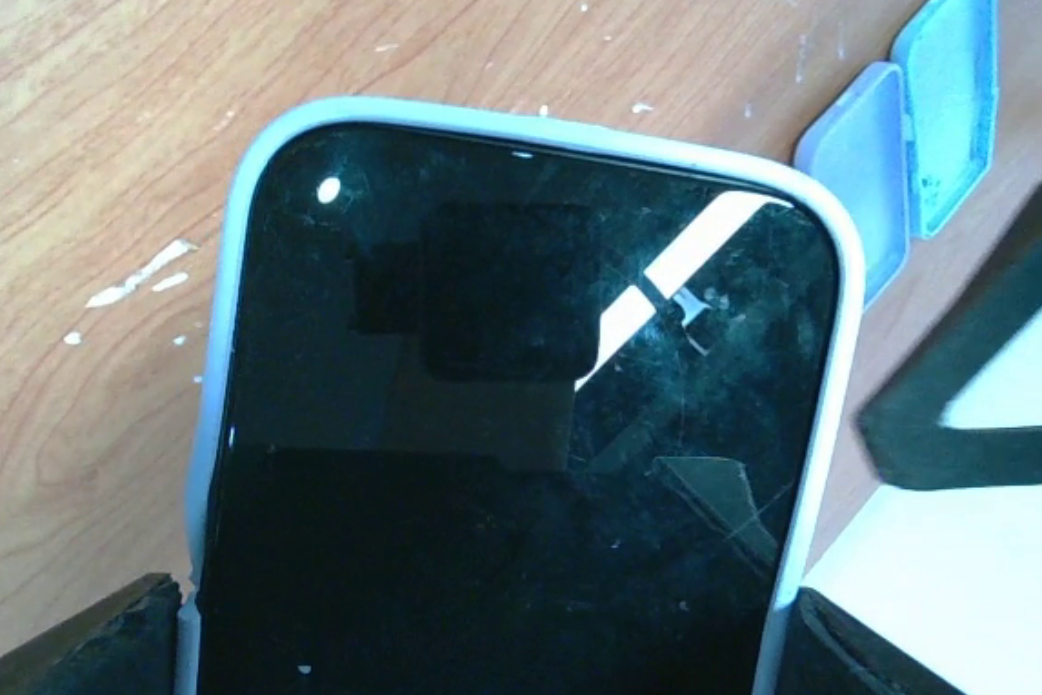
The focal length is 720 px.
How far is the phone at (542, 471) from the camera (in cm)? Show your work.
Real span ≈ 7.3 cm
Edge pixels: (198, 425), (815, 508)
Span in pixels = √((815 − 198)² + (508 − 425)²) = 623 px
Distance = focal length × real span ÷ span in pixels = 720 × 7.3 ÷ 623 = 8.4 cm
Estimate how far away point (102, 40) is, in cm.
18.1
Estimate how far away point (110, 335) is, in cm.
21.2
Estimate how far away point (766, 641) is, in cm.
8.5
